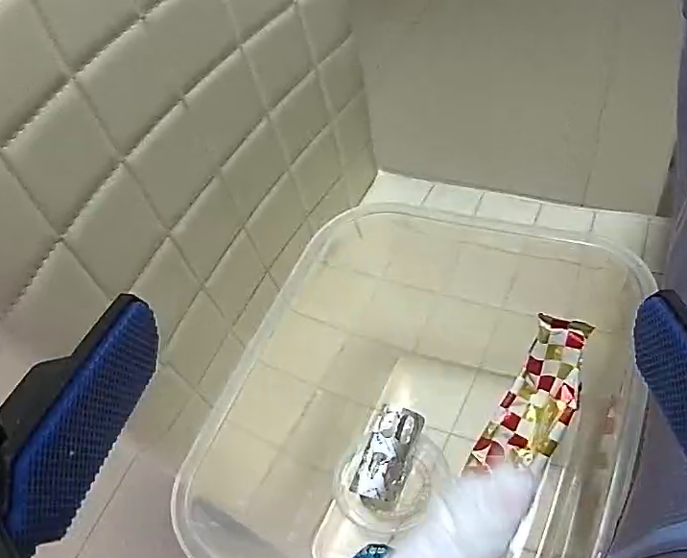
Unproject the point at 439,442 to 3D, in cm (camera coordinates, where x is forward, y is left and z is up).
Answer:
(45.7, -7.3, -13.2)

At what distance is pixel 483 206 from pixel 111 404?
1.761ft

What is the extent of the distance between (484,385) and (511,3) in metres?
1.48

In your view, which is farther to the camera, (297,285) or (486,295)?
(486,295)

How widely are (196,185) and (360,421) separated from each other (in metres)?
0.23

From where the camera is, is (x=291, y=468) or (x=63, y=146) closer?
(x=63, y=146)

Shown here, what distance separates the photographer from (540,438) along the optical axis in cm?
41.0

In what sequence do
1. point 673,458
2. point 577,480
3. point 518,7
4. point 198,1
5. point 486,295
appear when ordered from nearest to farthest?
point 673,458, point 198,1, point 577,480, point 486,295, point 518,7

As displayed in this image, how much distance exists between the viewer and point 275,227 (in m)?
0.50

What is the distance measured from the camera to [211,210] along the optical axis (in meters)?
0.42

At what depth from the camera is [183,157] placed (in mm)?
379

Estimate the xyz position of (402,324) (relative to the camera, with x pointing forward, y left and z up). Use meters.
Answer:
(0.528, -0.052, -0.041)

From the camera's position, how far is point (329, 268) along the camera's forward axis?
40.1cm

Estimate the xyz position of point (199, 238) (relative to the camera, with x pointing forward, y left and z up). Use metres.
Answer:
(0.417, 0.103, 0.026)

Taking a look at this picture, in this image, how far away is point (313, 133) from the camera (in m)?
0.50

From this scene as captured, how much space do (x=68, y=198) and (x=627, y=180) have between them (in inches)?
44.43

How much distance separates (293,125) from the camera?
0.47m

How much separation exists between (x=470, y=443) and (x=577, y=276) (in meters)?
0.16

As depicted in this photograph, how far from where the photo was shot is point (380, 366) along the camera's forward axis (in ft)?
1.68

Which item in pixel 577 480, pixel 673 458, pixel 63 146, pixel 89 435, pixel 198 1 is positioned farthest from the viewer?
pixel 577 480

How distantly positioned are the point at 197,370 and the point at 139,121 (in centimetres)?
20.0

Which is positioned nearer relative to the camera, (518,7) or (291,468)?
(291,468)

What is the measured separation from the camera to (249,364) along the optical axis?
351 mm
